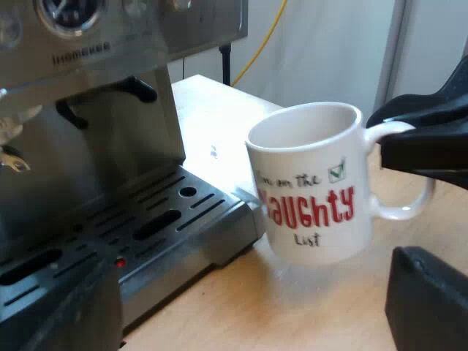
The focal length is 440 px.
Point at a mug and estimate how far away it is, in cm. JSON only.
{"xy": [311, 183], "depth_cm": 27.7}
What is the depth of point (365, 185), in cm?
29.2
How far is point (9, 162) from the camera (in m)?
0.322
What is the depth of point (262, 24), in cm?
145.2
